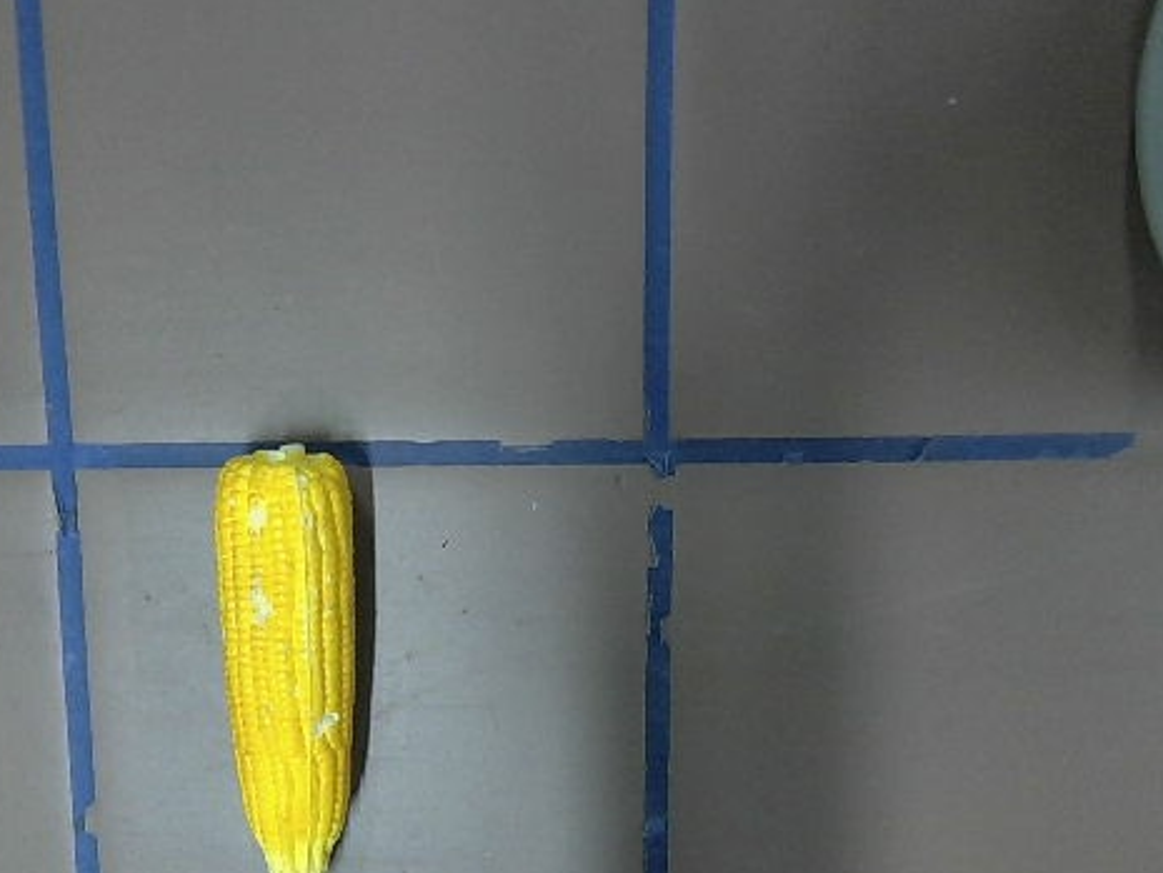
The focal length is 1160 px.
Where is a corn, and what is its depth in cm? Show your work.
Location: (286, 561)
Opposite edges: (226, 680), (353, 676)
Size in pixels = √((353 − 226)² + (680 − 676)²) = 127 px
Actual size ≈ 4.8 cm
Depth = focal length × actual size / size in pixels = 1160 × 4.8 / 127 = 43.8 cm
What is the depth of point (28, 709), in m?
0.484
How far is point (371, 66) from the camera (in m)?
0.438
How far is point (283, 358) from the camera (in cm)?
45.7
